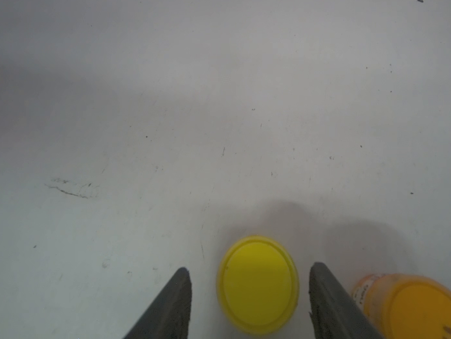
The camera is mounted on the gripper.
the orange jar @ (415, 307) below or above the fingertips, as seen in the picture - Below.
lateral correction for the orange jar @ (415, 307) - Right.
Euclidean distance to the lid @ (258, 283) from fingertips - 0.005 meters.
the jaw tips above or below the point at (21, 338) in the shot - Above.
